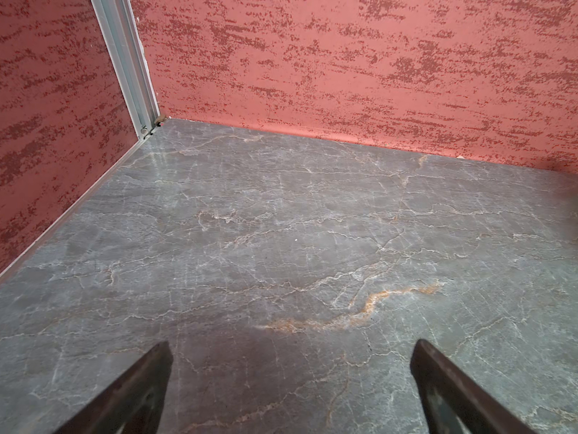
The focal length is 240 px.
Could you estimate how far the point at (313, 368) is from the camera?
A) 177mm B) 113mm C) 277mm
A)
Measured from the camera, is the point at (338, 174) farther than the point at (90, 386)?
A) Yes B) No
A)
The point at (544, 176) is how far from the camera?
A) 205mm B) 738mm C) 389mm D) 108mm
C)
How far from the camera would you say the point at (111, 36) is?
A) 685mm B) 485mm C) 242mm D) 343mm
D)
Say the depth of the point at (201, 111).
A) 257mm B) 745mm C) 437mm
C)
